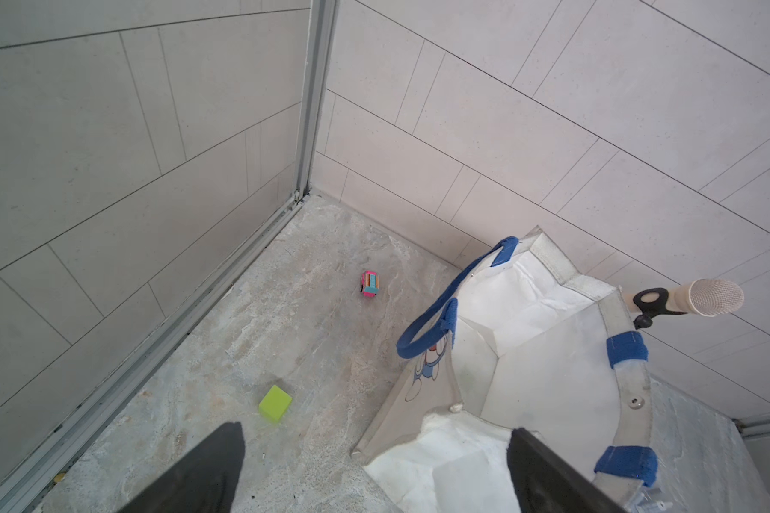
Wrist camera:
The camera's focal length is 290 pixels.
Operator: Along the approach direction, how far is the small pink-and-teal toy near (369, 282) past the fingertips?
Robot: 0.378 metres along the approach axis.
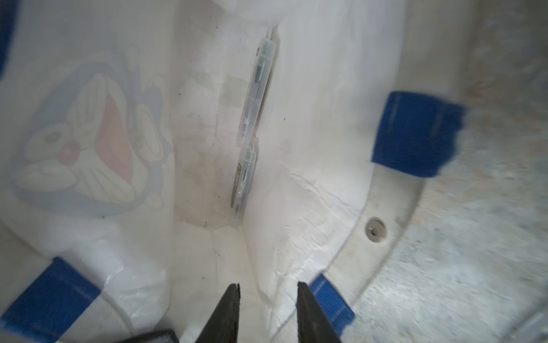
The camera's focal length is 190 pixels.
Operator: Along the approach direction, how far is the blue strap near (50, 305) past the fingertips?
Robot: 0.014 metres along the approach axis.
